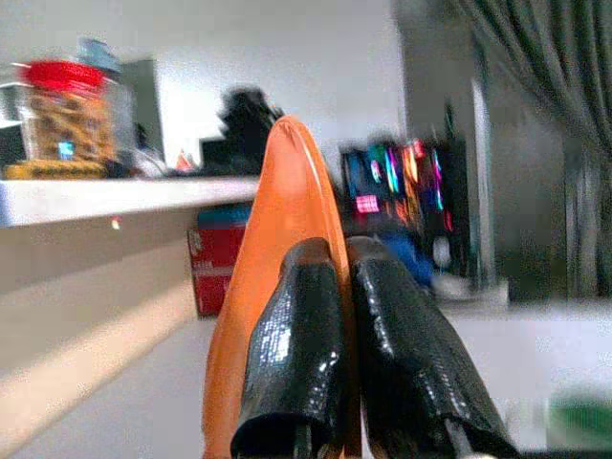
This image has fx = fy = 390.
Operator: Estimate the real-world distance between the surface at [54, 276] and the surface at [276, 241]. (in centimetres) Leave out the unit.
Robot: 53.1
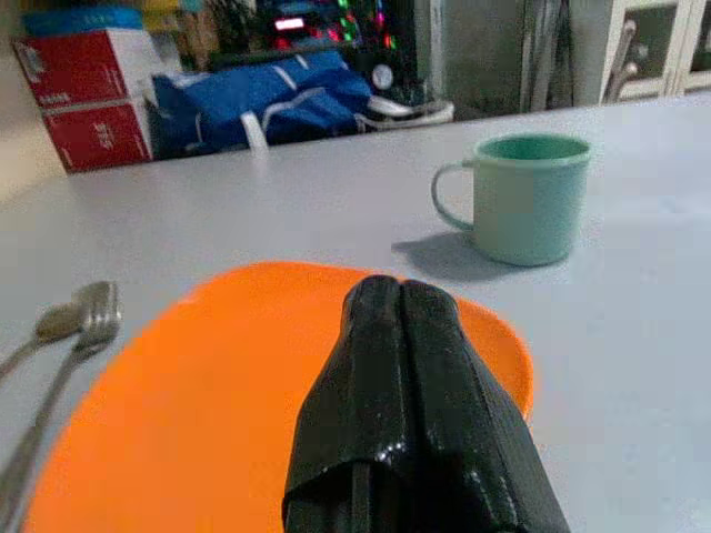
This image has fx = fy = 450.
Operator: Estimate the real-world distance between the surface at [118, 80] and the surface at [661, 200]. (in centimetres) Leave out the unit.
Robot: 80.0
